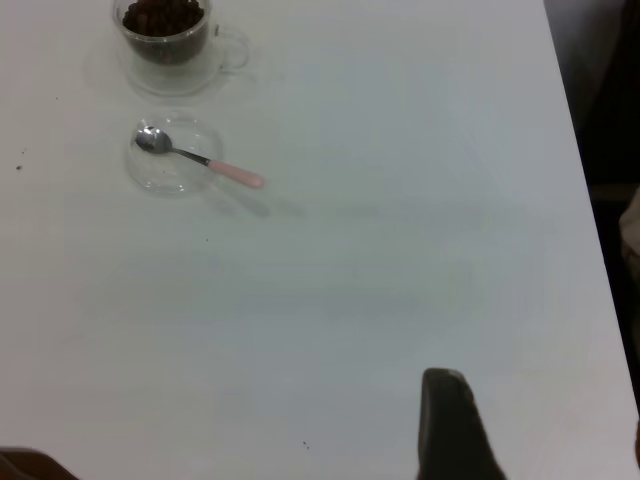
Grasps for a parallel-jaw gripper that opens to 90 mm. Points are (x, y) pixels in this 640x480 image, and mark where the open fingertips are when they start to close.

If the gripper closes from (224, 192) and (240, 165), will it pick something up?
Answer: Yes

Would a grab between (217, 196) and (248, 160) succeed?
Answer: Yes

